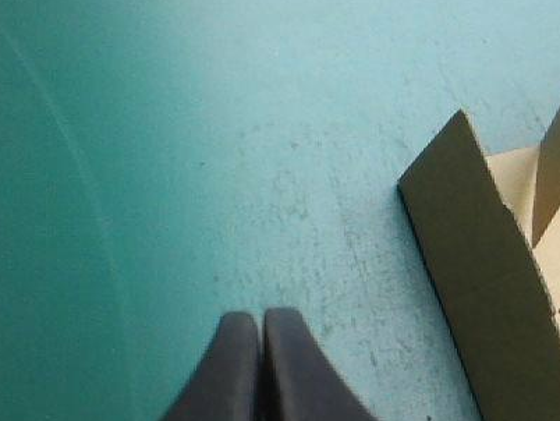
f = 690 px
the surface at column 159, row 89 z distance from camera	50.1 cm
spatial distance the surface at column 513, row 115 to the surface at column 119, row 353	31.7 cm
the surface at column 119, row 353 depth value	43.2 cm
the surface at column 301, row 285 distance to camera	45.0 cm
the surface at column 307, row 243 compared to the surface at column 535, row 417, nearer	the surface at column 535, row 417
